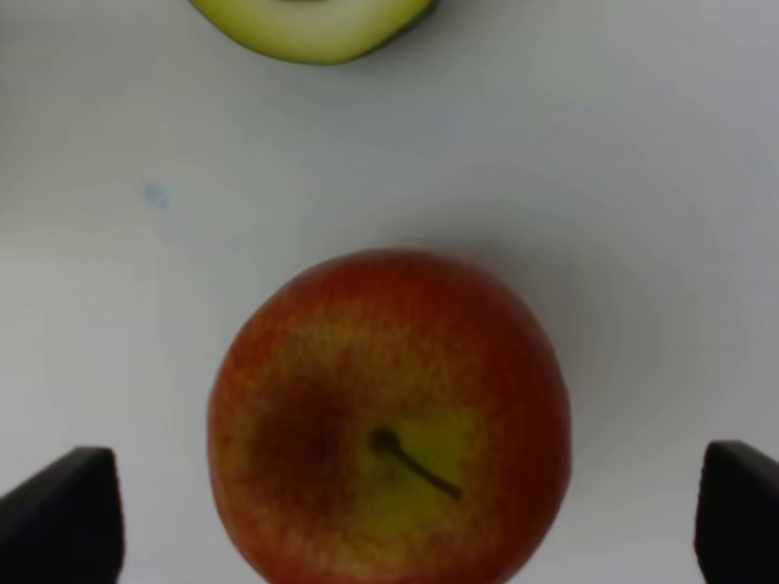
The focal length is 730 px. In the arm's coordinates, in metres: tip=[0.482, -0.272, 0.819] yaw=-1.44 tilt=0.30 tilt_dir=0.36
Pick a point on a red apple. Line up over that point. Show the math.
Red apple: at (387, 420)
Spot straight below the gripper: (419, 446)
Gap right in the image ≈ -0.006 m
Gap up in the image ≈ 0.005 m
Image right, in the arm's axes = (cos(yaw), sin(yaw)) = (cos(-1.44), sin(-1.44)) = (0.130, -0.991)
Image up, in the arm's axes = (-sin(yaw), cos(yaw)) = (0.991, 0.130)
Move = gap right · image right + gap up · image up = -0.006 · (0.130, -0.991) + 0.005 · (0.991, 0.130) = (0.004, 0.007) m
Goal = tip + move = (0.482, -0.272) + (0.004, 0.007) = (0.486, -0.265) m
Length of the move = √(0.004² + 0.007²) = 0.008 m
Lined up before moving (within 0.02 m)? 0.008 < 0.02, so yes
